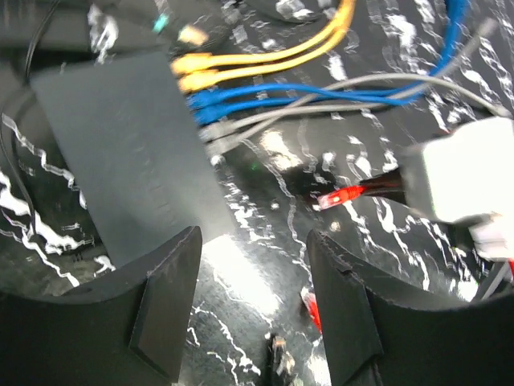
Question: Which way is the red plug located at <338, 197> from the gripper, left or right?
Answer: right

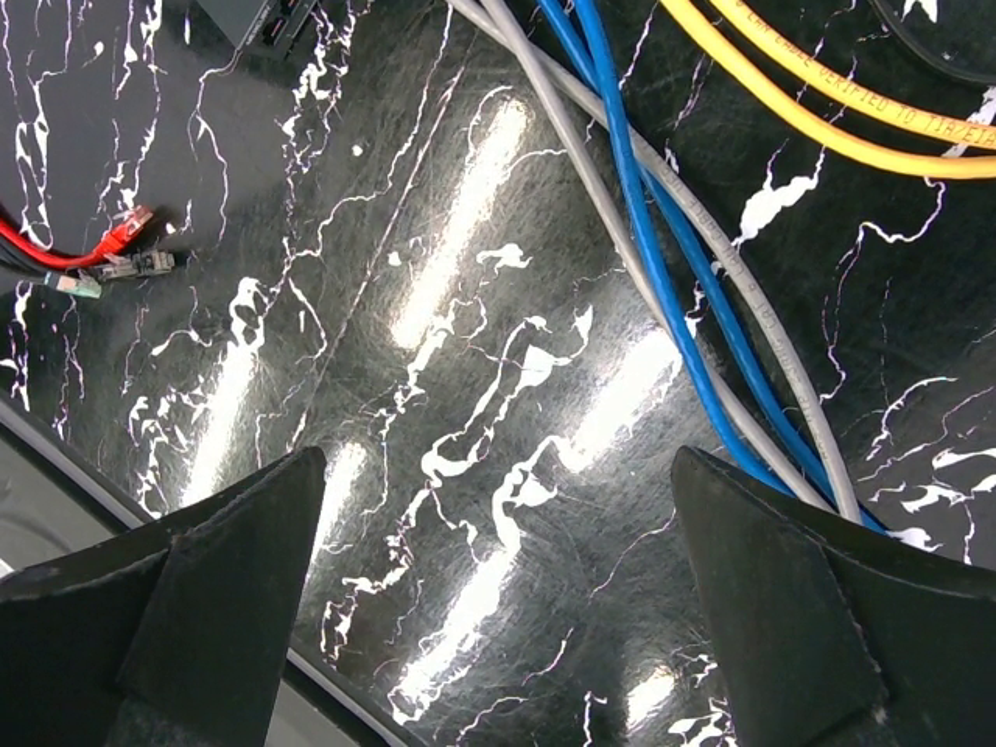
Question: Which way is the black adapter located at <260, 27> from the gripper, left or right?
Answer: left

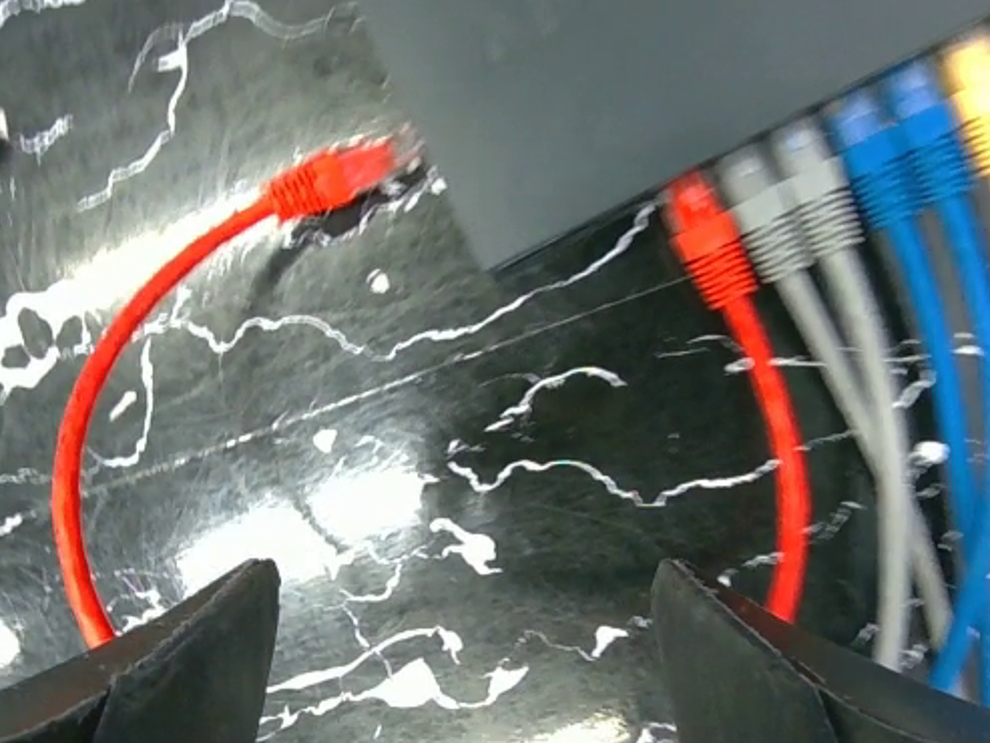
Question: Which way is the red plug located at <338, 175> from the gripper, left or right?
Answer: left

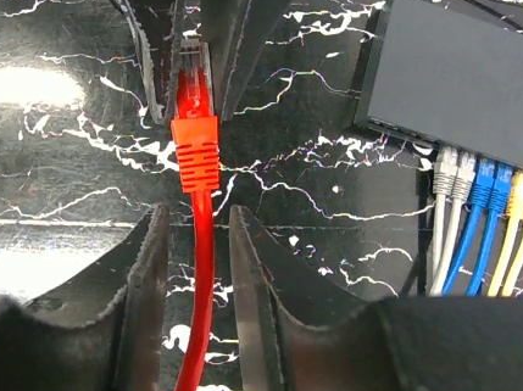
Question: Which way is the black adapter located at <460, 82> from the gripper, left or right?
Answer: right

